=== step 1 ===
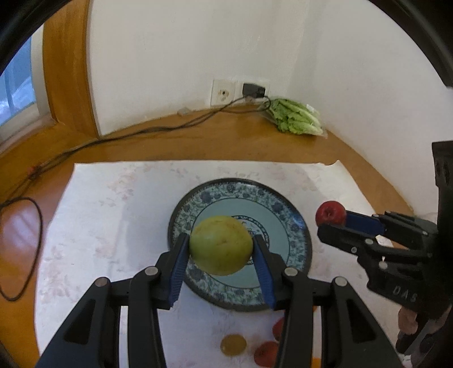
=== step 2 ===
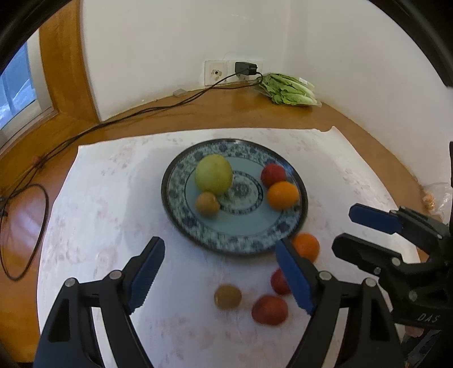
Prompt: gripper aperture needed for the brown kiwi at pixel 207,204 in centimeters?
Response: 2.3

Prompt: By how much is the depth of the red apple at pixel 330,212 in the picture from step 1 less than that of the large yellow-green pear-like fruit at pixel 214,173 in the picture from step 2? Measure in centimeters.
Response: 4.9

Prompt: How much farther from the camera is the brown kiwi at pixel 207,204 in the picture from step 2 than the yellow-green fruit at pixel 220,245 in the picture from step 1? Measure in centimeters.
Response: 7.6

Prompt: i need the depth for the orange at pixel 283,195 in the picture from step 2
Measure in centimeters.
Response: 18.0

